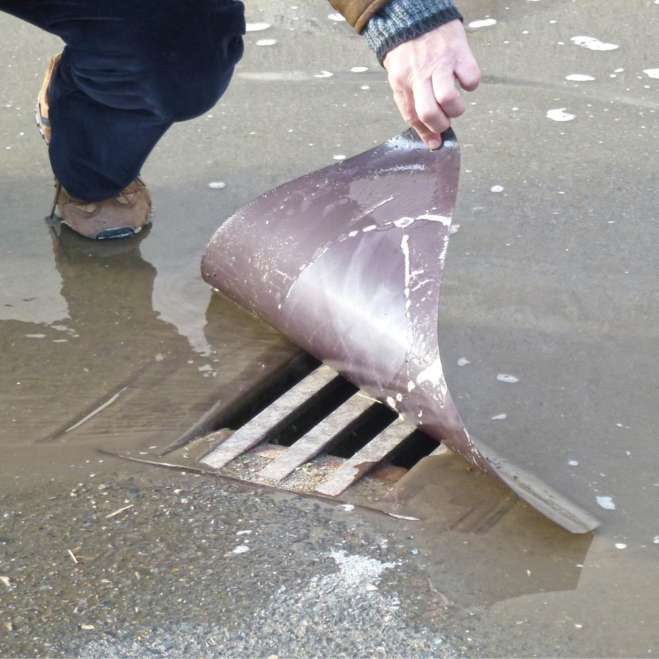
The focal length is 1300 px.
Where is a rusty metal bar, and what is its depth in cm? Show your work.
Position in the image: (271, 418)
Edge pixels: (208, 465), (333, 370)
Size in pixels = sqrt((333 - 208)^2 + (465 - 370)^2) = 157 px
True size ≈ 19.0 cm
Depth = focal length * true size / size in pixels = 1300 * 19.0 / 157 = 157.3 cm
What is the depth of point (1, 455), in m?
1.504
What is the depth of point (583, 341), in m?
1.672
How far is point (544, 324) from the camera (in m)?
1.701
